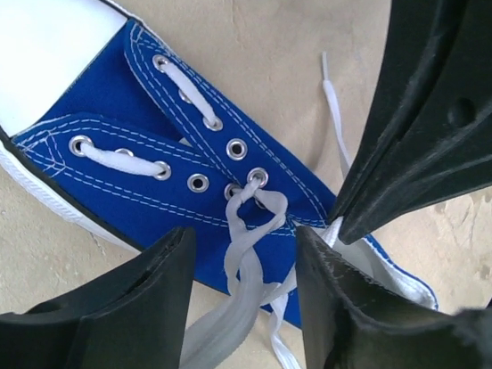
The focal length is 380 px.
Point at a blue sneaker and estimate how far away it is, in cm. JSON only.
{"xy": [112, 131], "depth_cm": 16.0}
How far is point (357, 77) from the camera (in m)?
0.27
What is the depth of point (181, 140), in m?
0.17
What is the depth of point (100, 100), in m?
0.16
